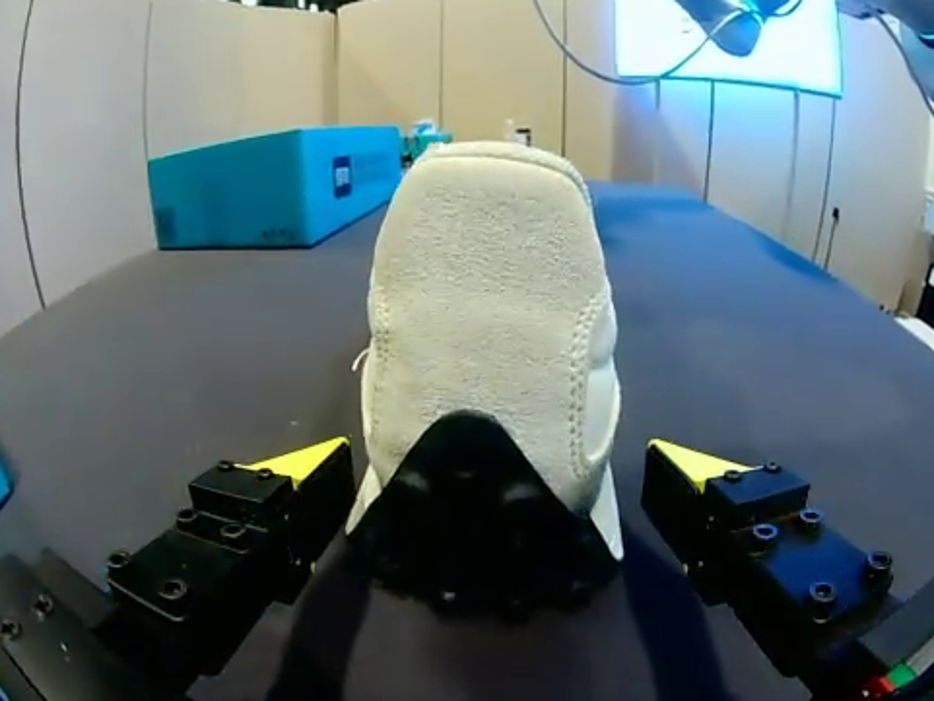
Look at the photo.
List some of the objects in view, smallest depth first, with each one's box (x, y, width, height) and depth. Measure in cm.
- white suede shoe: [348, 142, 275, 417], 7.8 cm
- blue box: [150, 126, 252, 124], 41.9 cm

